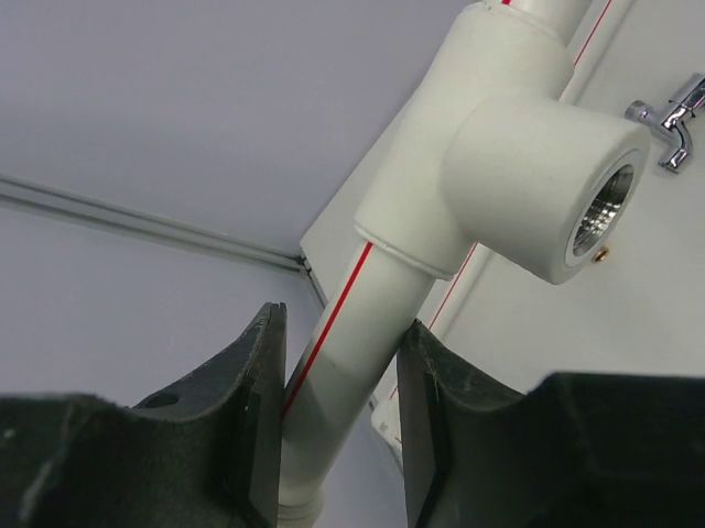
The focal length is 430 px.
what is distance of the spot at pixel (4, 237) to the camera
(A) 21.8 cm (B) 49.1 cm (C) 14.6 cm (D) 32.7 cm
B
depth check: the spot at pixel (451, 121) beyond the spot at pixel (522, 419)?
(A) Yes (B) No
A
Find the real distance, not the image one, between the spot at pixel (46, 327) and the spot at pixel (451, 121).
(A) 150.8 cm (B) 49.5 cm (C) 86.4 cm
B
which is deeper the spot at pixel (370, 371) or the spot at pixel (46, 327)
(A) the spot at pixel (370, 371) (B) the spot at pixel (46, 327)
B
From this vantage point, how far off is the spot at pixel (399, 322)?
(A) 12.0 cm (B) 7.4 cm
A
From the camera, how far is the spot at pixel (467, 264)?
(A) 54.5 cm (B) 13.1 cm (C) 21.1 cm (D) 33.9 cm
A
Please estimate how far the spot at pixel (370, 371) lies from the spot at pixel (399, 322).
1.6 cm
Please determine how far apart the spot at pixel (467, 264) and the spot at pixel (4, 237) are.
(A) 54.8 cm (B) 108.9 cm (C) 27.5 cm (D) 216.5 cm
A
